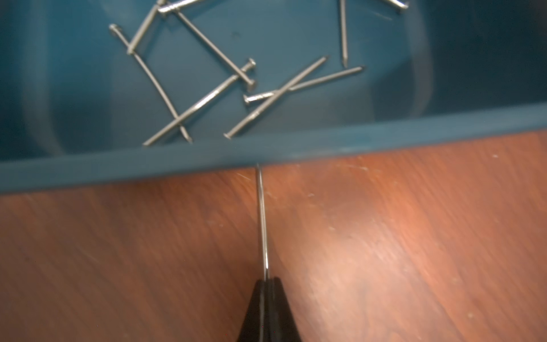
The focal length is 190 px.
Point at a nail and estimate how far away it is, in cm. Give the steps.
Pixel: (283, 89)
Opposite edges: (226, 137), (325, 56)
Apparent span = sqrt((325 - 226)^2 + (137 - 56)^2) = 128 px
Real span ≈ 7.0 cm
Depth = focal length * real span / apparent span = 190 * 7.0 / 128 = 10.4 cm
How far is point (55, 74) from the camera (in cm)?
10.1
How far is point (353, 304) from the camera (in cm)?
10.1
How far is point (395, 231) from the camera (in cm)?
10.6
